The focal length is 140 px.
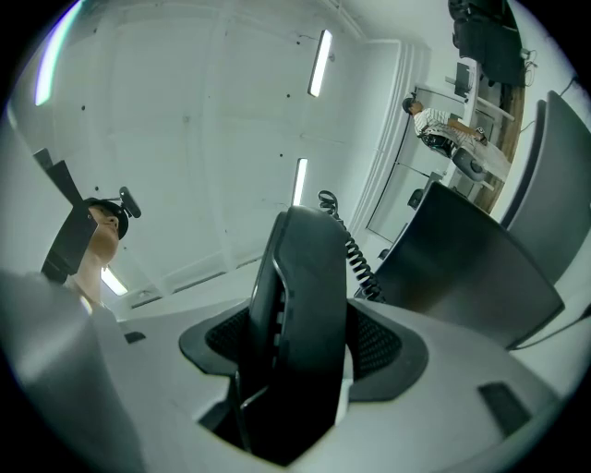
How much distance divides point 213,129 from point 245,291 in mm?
2829

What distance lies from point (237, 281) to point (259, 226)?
1.29 meters

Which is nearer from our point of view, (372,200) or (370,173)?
(370,173)

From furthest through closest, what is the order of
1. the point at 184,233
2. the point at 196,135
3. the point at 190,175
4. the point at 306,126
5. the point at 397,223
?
the point at 397,223 → the point at 306,126 → the point at 184,233 → the point at 190,175 → the point at 196,135

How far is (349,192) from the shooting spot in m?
3.15

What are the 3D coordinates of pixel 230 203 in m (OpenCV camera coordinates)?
(-1.147, -0.524, 2.215)

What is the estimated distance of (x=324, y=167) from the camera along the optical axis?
320.2 cm

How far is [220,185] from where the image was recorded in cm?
192.4

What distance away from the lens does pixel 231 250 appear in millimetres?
2706

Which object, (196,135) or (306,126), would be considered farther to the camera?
(306,126)

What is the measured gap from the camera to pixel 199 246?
2190mm

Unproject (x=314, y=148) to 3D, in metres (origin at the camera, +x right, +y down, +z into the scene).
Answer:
(0.360, -1.835, 2.679)

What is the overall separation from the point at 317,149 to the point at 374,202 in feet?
5.75

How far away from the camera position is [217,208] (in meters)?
2.02

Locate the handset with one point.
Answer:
(305, 304)

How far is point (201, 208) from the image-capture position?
1907 mm

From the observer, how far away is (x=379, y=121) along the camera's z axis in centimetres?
201.9

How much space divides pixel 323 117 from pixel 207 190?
2605 millimetres
